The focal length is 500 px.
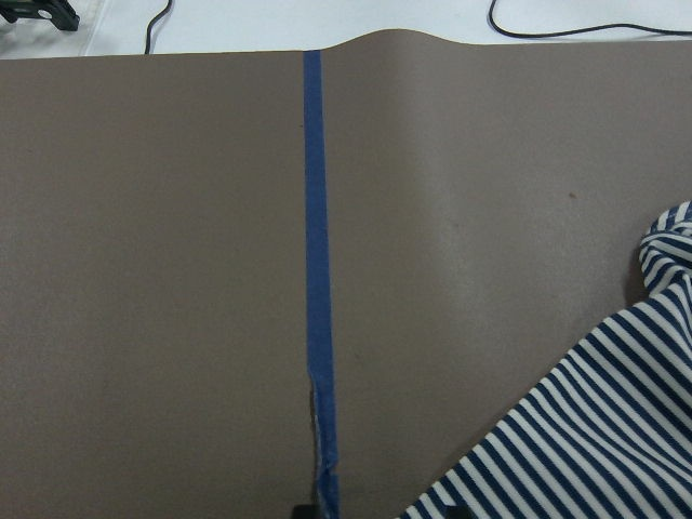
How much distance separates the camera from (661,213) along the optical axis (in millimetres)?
233

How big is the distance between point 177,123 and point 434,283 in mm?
158

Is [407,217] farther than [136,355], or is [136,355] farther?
[407,217]

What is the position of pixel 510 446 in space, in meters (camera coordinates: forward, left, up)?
(0.173, -0.057, -0.063)

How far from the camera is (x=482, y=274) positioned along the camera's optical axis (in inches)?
8.44

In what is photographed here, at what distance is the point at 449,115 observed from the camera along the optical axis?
10.49 inches

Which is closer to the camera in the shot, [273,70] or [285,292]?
[285,292]

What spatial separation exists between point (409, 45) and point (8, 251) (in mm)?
232

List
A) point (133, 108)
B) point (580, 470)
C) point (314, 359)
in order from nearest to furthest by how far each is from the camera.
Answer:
point (580, 470), point (314, 359), point (133, 108)

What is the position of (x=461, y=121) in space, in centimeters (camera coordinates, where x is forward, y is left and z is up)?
(26.4, -6.0, 7.4)

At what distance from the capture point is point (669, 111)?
270mm

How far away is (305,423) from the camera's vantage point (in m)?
0.18

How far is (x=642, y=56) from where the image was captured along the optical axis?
0.965ft

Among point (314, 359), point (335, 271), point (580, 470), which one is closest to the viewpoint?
point (580, 470)

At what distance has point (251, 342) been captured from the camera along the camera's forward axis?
0.20 m

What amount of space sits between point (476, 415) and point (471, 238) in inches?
3.10

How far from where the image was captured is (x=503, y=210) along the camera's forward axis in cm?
23.3

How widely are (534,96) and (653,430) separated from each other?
179 mm

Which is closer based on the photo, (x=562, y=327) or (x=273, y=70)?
(x=562, y=327)

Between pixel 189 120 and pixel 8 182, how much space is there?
3.62 inches

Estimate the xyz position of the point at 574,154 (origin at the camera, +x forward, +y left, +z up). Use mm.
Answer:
(253, -115, 55)

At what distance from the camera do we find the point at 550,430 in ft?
0.58

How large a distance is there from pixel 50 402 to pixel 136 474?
0.04m
